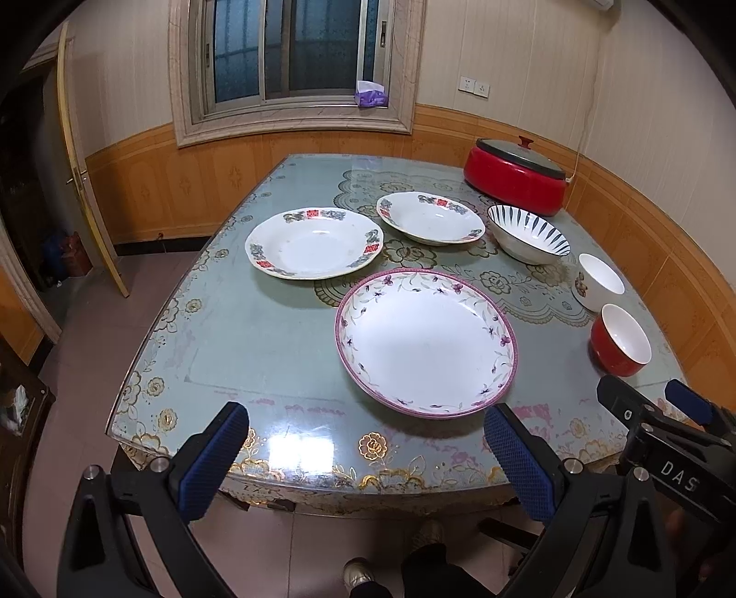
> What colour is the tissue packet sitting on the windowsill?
The packet on the windowsill is purple and white.
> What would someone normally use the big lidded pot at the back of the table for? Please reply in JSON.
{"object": "lidded pot", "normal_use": "cooking or heating food"}
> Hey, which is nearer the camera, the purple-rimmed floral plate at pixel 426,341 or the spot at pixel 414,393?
The spot at pixel 414,393
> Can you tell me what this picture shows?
A table with a patterned cover holds several decorated plates, some bowls and a lidded electric pot, with a window behind it and dark gripper jaws in the foreground.
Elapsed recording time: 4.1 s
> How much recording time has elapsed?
The elapsed recording time is 4.1 seconds.
